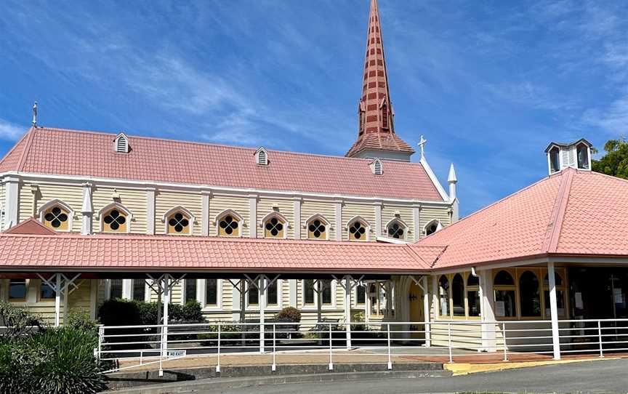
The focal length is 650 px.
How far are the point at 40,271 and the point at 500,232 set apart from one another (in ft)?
45.9

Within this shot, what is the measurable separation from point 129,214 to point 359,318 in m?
12.8

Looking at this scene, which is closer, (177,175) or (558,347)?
(558,347)

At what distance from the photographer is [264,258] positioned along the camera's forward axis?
21.2 meters

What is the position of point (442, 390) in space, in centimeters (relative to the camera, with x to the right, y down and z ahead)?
(256, 387, 1295)

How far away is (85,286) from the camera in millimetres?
20547

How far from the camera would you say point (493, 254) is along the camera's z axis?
19.1 metres

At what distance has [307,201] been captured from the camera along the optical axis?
1443 inches

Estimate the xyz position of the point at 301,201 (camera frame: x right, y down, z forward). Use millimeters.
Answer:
(-714, 265, 36406)

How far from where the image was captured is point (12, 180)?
2995 cm

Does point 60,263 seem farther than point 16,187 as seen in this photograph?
No

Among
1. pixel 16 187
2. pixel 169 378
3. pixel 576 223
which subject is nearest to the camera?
pixel 169 378

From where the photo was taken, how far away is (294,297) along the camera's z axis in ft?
113

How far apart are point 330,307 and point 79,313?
18.6 m

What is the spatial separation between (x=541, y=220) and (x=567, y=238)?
191cm

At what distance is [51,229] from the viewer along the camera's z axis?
30.2 metres

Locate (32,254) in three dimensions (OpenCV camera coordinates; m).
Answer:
(-8.24, 1.67, 18.97)

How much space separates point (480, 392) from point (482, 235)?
988cm

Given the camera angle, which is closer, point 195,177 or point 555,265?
point 555,265

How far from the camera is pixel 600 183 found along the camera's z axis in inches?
870

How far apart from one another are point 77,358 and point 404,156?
37.9 meters

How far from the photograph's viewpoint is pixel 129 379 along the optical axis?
48.8 feet

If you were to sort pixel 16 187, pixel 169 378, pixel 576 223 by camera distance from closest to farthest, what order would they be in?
pixel 169 378, pixel 576 223, pixel 16 187
